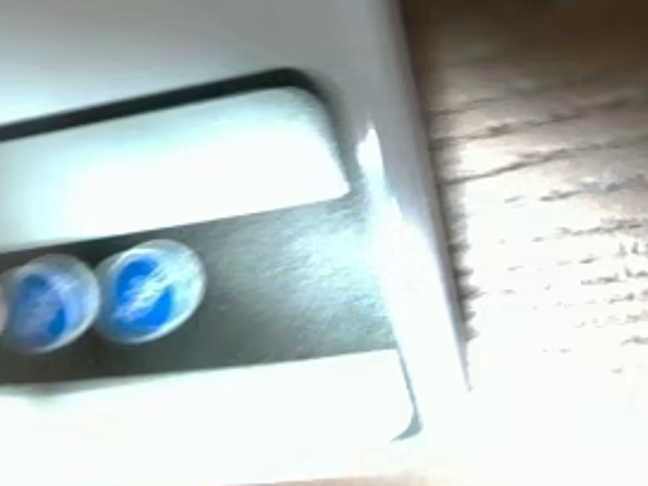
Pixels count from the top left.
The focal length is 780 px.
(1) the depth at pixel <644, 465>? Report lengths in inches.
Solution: About 4.8 in.
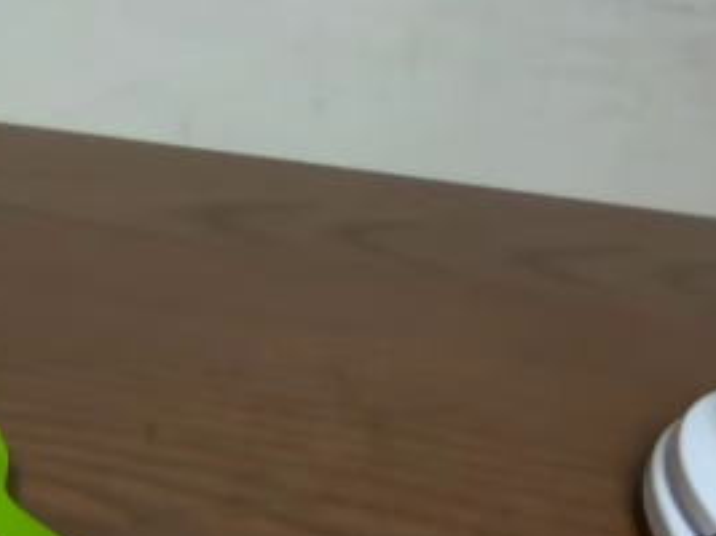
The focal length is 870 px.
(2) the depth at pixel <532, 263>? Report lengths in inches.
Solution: About 21.2 in.
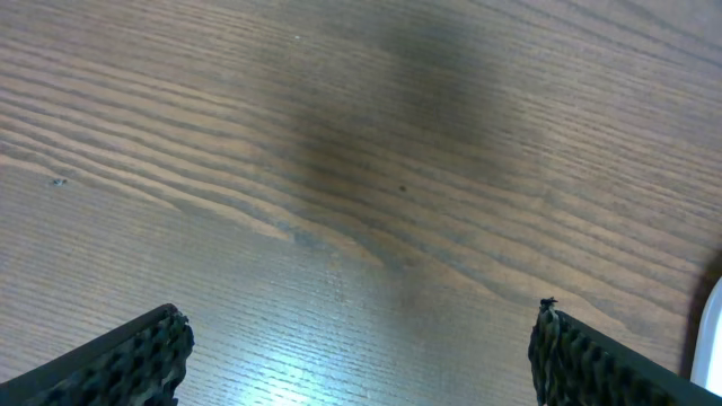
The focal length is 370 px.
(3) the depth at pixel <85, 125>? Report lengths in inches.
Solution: About 9.5 in.
